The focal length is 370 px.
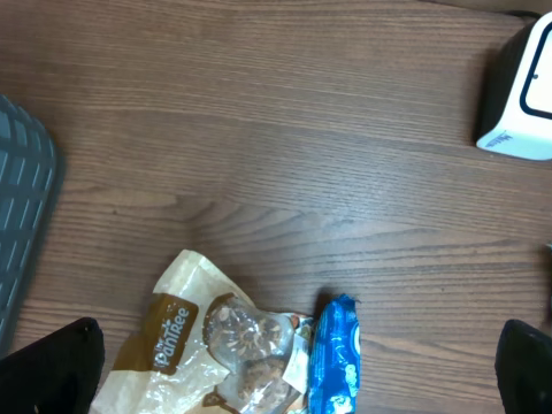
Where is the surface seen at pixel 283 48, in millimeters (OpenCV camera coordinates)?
(9, -173, 409)

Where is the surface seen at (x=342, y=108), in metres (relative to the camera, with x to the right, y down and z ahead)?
(0.073, -0.107, 0.405)

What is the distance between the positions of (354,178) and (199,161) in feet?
0.548

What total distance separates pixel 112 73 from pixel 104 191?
0.128 m

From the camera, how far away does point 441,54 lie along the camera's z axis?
40.9 centimetres

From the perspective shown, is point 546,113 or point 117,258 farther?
point 117,258

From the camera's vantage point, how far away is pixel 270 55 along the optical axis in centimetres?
40.8

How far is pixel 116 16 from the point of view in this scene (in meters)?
0.411

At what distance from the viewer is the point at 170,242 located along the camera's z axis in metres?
0.397

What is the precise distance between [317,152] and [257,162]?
0.066 metres

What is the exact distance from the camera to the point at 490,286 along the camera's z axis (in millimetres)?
393

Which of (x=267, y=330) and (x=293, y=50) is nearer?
(x=267, y=330)

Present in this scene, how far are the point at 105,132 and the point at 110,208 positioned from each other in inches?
3.19

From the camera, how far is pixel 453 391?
38.7 cm

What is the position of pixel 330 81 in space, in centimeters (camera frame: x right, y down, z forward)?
(6.0, -13.8, 40.7)

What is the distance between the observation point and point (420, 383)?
0.388m

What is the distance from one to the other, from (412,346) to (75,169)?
1.323 feet

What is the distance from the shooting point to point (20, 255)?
0.359 metres

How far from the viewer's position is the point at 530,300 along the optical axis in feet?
1.286

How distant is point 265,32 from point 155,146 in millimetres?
172

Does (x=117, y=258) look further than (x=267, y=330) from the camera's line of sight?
Yes
